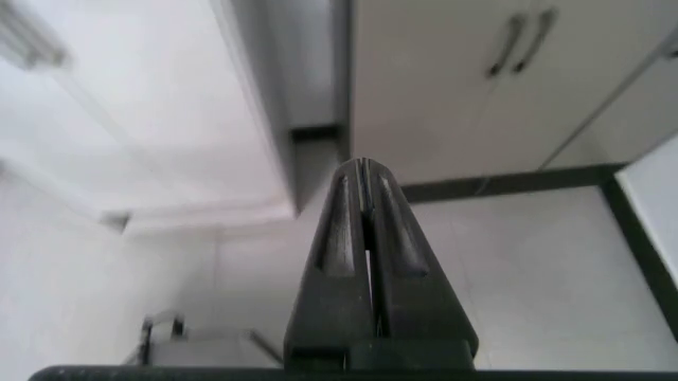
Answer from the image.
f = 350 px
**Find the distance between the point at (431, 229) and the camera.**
~1.126 metres

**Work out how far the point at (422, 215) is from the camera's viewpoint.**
~1.135 metres

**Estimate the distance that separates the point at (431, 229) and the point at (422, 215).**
~0.054 metres

